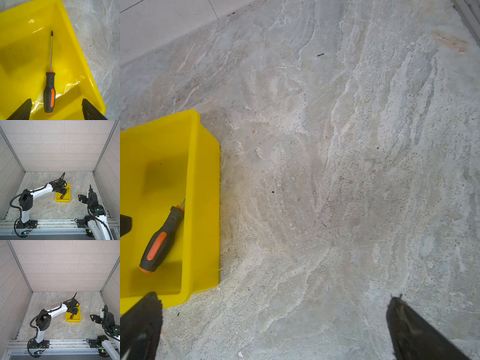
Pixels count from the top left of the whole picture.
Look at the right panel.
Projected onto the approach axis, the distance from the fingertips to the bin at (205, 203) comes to 6.8 inches.
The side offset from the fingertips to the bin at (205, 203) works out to 4.1 inches left.
